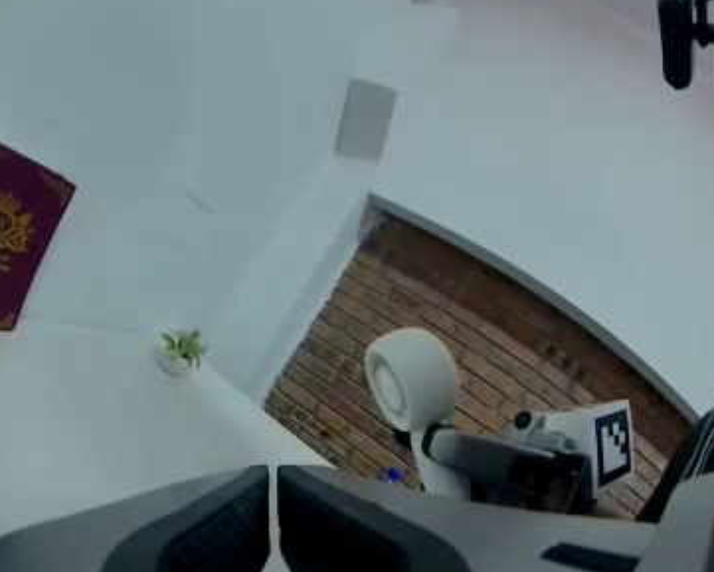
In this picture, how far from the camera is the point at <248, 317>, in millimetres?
Roughly 813 millimetres from the viewpoint.
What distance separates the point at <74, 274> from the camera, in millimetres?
318 millimetres.
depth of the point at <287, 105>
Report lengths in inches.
Approximately 24.4 inches.
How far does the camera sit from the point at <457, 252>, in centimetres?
The camera is 103.0 centimetres from the point at <457, 252>.
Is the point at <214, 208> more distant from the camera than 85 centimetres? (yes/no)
No
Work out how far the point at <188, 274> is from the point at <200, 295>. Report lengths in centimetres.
Around 8.6 centimetres, point to point.
